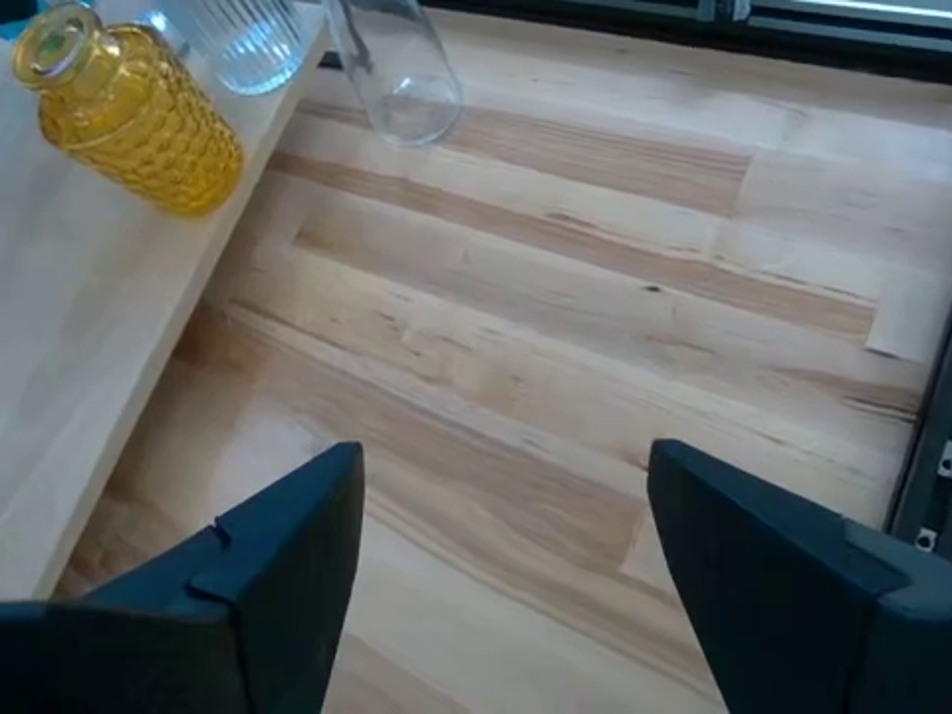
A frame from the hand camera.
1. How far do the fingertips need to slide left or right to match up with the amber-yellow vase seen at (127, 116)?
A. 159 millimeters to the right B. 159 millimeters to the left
B
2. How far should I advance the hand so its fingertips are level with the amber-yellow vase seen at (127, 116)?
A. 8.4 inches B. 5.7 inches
A
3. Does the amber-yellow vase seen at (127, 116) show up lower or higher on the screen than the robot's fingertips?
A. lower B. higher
B
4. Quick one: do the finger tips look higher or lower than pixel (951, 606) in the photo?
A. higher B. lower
A
